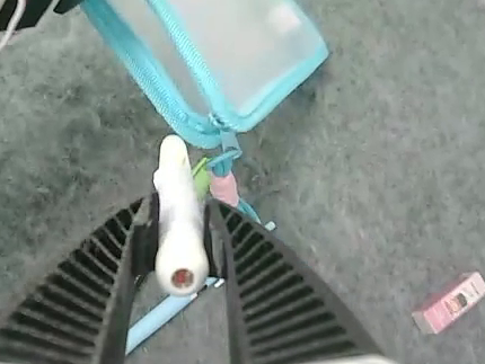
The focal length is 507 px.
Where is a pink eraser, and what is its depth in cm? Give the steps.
Pixel: (449, 303)
Edge pixels: (444, 293), (460, 315)
Size in the image = √((460 − 444)² + (315 − 293)²) = 27 px
True size ≈ 2.0 cm
Depth = focal length × true size / size in the image = 507 × 2.0 / 27 = 37.6 cm
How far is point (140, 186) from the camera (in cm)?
33.9
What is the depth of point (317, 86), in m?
0.41
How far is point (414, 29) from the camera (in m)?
0.45
